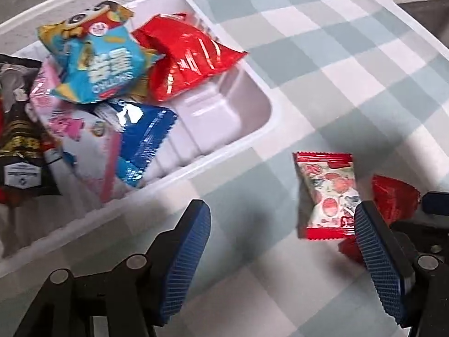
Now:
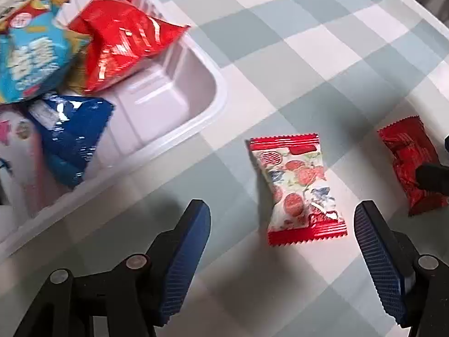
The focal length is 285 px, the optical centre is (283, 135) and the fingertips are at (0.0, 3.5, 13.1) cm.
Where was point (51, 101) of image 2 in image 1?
[119, 105]
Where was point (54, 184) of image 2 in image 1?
[117, 180]
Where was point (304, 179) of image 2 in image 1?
[339, 187]
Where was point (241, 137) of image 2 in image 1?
[287, 150]
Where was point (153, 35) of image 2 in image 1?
[215, 57]
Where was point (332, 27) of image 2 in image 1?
[361, 59]
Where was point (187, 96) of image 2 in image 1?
[240, 112]
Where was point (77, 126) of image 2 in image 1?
[142, 131]
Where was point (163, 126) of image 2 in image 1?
[218, 138]
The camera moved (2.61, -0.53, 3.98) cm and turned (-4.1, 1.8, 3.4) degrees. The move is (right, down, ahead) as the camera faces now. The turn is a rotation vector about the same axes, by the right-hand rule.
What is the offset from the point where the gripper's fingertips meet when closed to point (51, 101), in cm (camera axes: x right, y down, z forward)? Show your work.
In image 1: (119, 105)
Lens distortion: too large to triangulate
Estimated depth ≈ 15.0 cm
Right of the camera ≈ -16.3 cm
Down from the camera ≈ -2.4 cm
From the fingertips = (right, down, depth) - fingertips = (-16.3, -2.4, 15.0) - (0.0, 3.5, 13.1) = (-16.3, -5.9, 1.9) cm
Between the fingers? no
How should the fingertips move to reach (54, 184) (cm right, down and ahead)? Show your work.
In image 1: (117, 180)
Lens distortion: too large to triangulate
Estimated depth ≈ 14.9 cm
Right of the camera ≈ -16.0 cm
Down from the camera ≈ 3.4 cm
From the fingertips = (right, down, depth) - fingertips = (-16.0, 3.4, 14.9) - (0.0, 3.5, 13.1) = (-16.0, -0.1, 1.8) cm
Between the fingers? no
